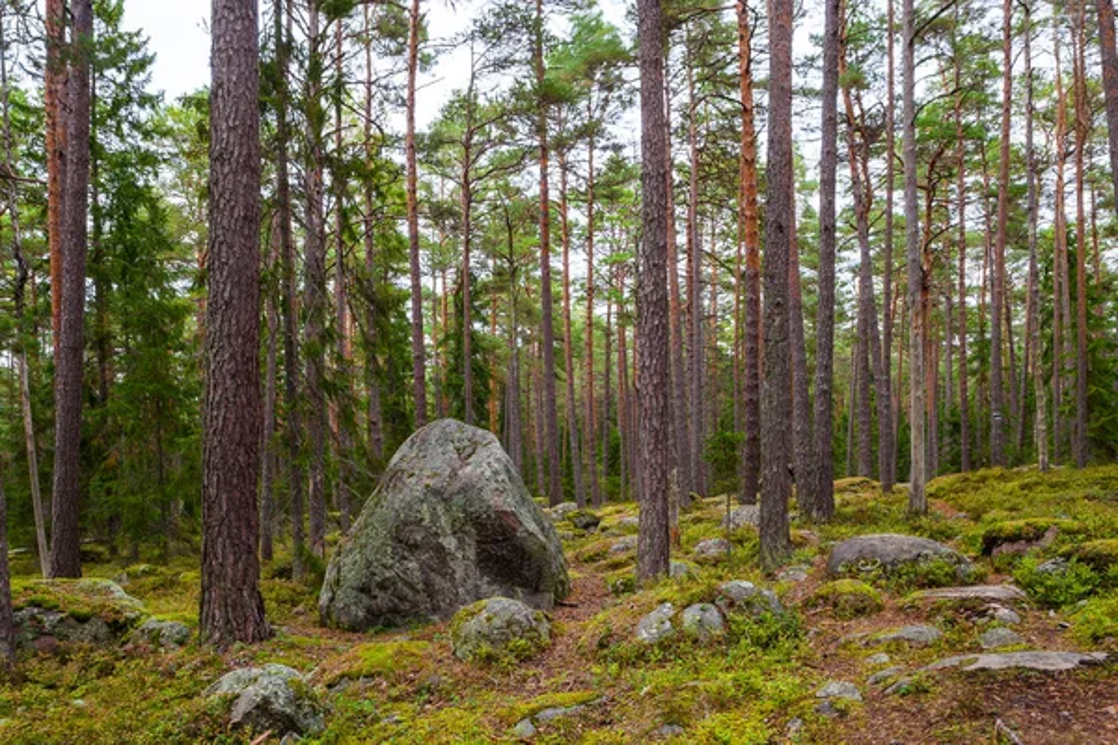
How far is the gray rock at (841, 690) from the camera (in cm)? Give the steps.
Endpoints: (816, 693), (861, 696)
True size ≈ 31.0 cm
Size in the image = √((861 - 816)² + (696 - 693)²) = 45 px
Focal length ≈ 620 px
Depth = focal length · true size / size in the image = 620 · 31.0 / 45 = 427.1 cm
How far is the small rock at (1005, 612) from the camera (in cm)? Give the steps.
Endpoints: (987, 608), (1020, 620)
True size ≈ 30.5 cm
Size in the image = √((1020 - 987)² + (620 - 608)²) = 35 px
Depth = focal length · true size / size in the image = 620 · 30.5 / 35 = 540.3 cm
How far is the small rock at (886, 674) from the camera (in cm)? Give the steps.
Endpoints: (866, 682), (904, 667)
True size ≈ 28.5 cm
Size in the image = √((904 - 866)² + (682 - 667)²) = 41 px
Depth = focal length · true size / size in the image = 620 · 28.5 / 41 = 431.0 cm
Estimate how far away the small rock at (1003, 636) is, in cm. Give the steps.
Endpoints: (978, 642), (1020, 636)
True size ≈ 31.9 cm
Size in the image = √((1020 - 978)² + (642 - 636)²) = 42 px
Depth = focal length · true size / size in the image = 620 · 31.9 / 42 = 470.9 cm
